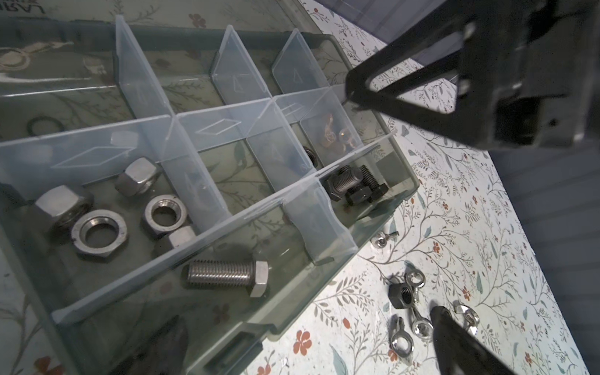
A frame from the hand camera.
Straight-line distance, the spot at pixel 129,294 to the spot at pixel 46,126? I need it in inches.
Approximately 4.2 in.
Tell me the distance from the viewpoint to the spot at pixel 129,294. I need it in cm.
14.6 cm or so.
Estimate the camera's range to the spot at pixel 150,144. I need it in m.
I'd estimate 0.149 m.
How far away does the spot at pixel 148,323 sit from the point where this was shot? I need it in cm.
I'd estimate 14.7 cm.
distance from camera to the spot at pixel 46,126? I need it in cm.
That's 15.4 cm.
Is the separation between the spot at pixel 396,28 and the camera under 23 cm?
no
